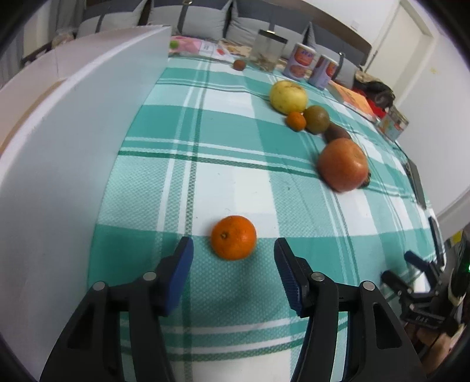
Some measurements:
Q1. For a two-finger grasp, how wide is the small orange mandarin?
a. 6.6 centimetres b. 3.4 centimetres
A1. b

Q2. Does the small orange mandarin or the red apple sit farther from the camera?
a. the small orange mandarin b. the red apple
A2. b

Q3. Give an estimate of the distance between the red apple at (343, 164) and the green-brown fruit at (316, 119).
a. 10.9 centimetres b. 22.2 centimetres c. 45.0 centimetres
A3. a

Q4. Which object, the small brown fruit at (238, 64) or the yellow pear-like fruit at (288, 97), has more distance to the camera?
a. the small brown fruit b. the yellow pear-like fruit
A4. a

